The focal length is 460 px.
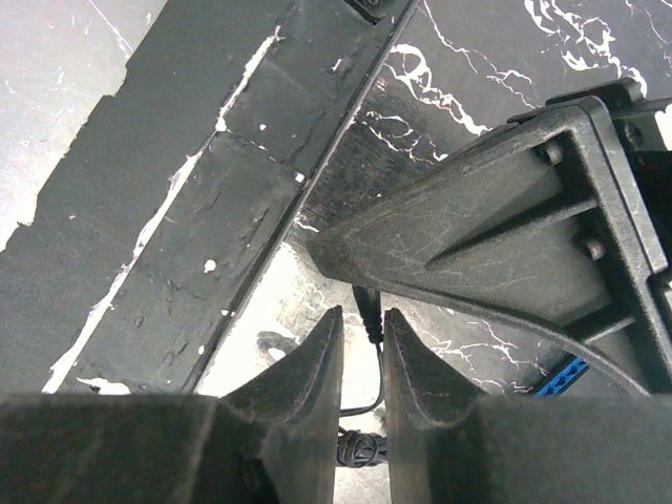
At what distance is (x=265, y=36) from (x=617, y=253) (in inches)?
9.39

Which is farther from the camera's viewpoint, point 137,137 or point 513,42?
point 513,42

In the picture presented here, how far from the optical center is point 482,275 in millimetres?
131

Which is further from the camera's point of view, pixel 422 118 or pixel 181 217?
pixel 422 118

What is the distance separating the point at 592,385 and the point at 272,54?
1.149ft

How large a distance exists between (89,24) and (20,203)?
100 mm

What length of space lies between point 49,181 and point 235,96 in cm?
10.9

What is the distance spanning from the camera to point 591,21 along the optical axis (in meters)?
0.357

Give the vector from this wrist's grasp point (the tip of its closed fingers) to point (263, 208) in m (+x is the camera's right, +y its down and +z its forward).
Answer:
(-0.048, -0.046, 0.139)

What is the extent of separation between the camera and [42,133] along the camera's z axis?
0.246 m

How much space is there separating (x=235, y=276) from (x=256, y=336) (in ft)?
0.133

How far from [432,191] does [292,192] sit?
0.177 meters

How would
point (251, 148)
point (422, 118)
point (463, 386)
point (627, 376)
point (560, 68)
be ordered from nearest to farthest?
1. point (463, 386)
2. point (627, 376)
3. point (251, 148)
4. point (422, 118)
5. point (560, 68)

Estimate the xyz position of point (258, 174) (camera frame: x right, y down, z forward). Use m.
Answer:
(-0.047, -0.048, 0.286)

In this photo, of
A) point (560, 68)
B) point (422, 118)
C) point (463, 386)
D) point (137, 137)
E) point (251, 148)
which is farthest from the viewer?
point (560, 68)

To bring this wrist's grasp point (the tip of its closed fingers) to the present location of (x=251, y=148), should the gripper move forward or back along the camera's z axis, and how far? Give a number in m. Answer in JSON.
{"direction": "forward", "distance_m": 0.134}

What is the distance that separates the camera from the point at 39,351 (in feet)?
0.833

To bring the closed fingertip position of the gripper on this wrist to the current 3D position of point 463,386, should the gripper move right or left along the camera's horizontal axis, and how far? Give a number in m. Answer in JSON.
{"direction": "right", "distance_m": 0.020}

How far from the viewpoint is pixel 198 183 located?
0.275m

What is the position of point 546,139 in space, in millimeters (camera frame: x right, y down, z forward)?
(53, -28, 111)

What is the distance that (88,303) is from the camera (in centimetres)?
25.9

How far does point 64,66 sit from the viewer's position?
0.246 metres

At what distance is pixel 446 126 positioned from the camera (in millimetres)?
322

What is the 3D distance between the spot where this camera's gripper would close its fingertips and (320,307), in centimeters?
15.7

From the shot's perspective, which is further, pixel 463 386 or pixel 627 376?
pixel 627 376

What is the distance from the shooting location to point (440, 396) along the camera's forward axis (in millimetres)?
76

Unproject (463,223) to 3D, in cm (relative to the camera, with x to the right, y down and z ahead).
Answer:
(3.7, -0.8, 12.9)
